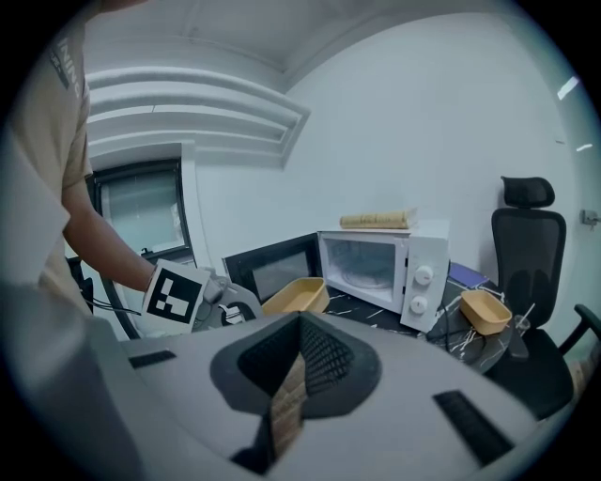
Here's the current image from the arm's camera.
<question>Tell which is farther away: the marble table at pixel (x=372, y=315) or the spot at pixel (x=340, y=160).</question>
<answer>the spot at pixel (x=340, y=160)</answer>
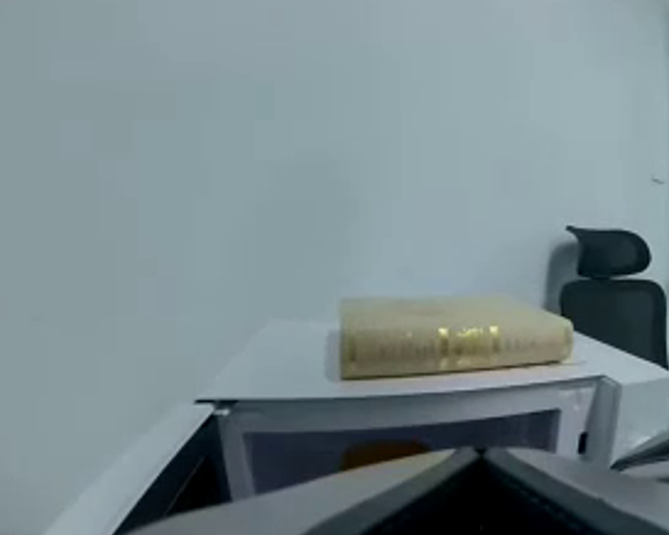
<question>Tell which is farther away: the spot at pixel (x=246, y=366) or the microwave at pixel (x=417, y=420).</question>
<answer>the spot at pixel (x=246, y=366)</answer>
